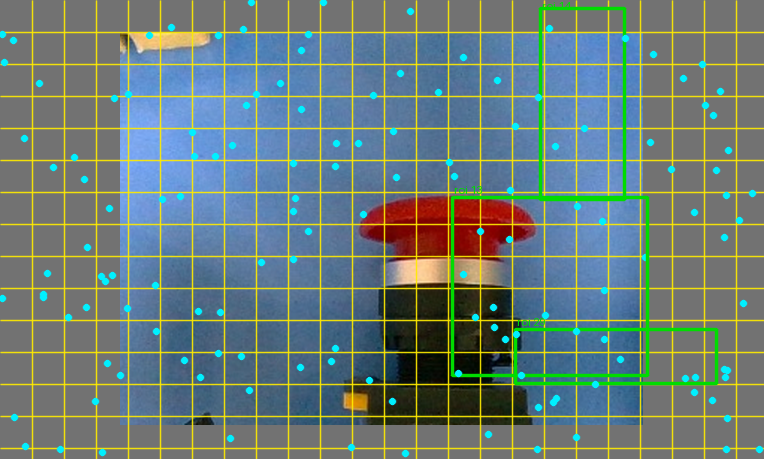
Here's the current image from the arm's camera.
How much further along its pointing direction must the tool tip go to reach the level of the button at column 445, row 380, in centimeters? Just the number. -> 1.7
